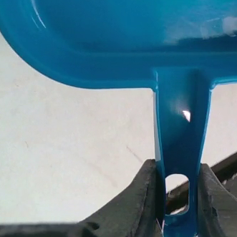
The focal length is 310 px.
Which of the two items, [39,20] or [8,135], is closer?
[39,20]

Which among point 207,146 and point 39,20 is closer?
point 39,20

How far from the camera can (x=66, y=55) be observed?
12.0 cm

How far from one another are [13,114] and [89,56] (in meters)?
0.201

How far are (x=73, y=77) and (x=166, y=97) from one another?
33 mm

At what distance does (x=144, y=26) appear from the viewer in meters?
0.122

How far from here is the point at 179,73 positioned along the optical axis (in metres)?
0.112

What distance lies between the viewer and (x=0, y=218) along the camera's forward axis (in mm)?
315

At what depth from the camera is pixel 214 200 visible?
0.291ft

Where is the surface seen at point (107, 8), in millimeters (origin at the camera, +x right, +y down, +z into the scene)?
(-3, -41, 120)

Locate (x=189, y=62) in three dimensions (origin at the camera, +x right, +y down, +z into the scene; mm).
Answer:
(28, -22, 117)

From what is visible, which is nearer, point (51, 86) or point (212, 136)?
point (51, 86)

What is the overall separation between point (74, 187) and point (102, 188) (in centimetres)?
3.0

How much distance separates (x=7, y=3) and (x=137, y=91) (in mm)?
234

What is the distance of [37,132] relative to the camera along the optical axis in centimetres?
31.3

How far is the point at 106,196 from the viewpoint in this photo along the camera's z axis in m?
0.338

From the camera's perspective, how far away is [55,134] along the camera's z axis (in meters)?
0.317
